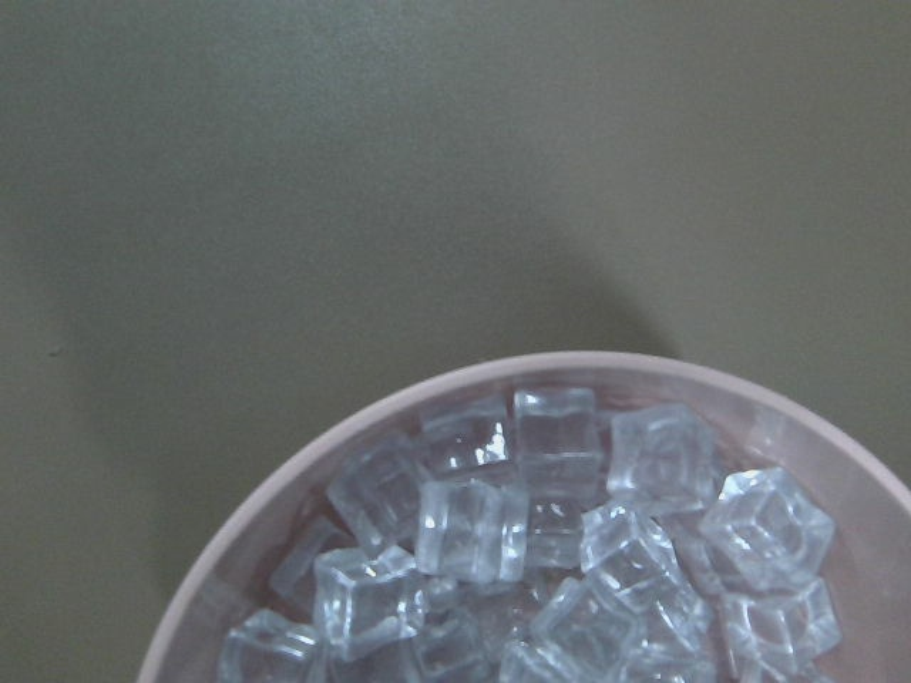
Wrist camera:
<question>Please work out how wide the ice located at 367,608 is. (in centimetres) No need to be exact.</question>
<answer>3cm</answer>
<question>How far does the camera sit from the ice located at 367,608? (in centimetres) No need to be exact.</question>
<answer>17cm</answer>
